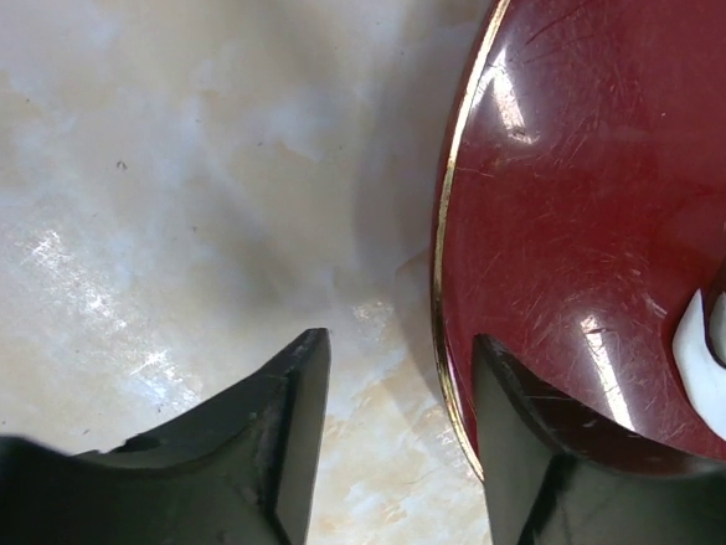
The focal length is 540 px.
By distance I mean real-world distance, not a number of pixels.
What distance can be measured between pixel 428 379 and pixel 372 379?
20 millimetres

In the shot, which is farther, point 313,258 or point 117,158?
point 313,258

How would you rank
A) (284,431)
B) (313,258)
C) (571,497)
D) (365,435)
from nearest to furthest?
(571,497) → (284,431) → (313,258) → (365,435)

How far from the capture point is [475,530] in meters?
0.216

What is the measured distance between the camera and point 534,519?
6.6 centimetres

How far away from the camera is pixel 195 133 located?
13.8 cm

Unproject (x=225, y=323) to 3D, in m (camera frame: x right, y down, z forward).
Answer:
(-0.040, 0.015, 0.159)

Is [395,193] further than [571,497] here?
Yes

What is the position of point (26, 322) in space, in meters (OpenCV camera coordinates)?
(-0.089, 0.013, 0.146)

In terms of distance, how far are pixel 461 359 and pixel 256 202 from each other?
3.24 inches

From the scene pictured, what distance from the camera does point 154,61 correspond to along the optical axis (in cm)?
13.0

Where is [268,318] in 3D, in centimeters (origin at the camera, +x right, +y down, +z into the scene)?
(-2.8, 1.4, 16.1)

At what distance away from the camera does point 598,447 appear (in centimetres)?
6.9

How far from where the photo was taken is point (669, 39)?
15.2 centimetres

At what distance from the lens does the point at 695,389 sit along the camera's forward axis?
0.203 metres

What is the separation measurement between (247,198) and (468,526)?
0.522ft

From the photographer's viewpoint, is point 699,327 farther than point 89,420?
Yes

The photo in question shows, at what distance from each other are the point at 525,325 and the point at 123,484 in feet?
0.500

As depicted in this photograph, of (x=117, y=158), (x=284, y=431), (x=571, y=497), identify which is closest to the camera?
(x=571, y=497)

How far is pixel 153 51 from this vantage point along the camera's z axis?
0.130 meters

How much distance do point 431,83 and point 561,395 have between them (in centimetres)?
9.2

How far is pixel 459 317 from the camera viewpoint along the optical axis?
0.170m

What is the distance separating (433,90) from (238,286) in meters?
0.078
